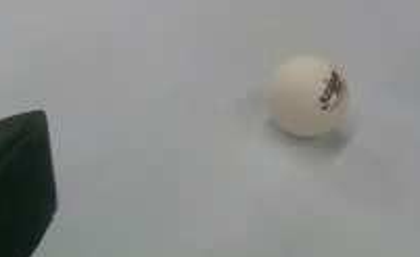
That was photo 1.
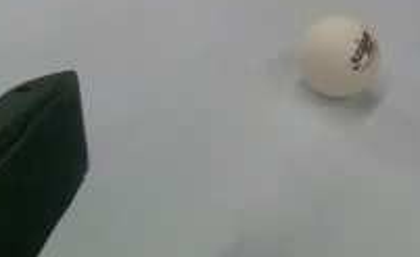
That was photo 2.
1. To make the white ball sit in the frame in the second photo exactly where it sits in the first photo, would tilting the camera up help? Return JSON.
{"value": "yes"}
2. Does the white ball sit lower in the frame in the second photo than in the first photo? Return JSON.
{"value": "no"}
